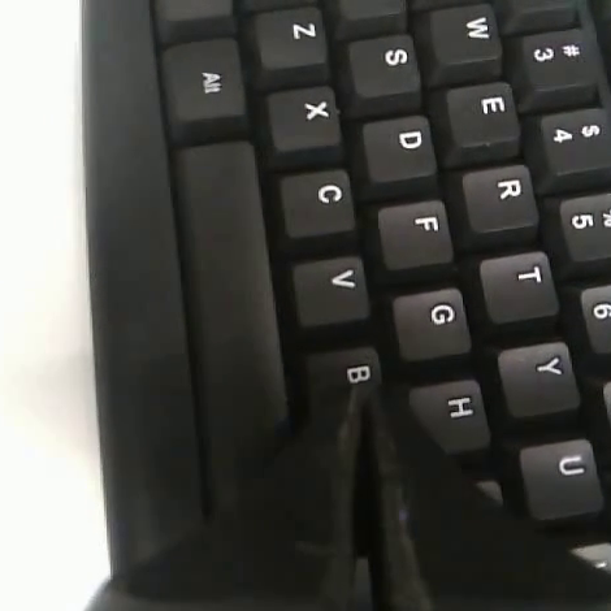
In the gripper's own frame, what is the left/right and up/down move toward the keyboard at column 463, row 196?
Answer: 2.1cm right, then 4.5cm up
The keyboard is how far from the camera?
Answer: 13.3cm
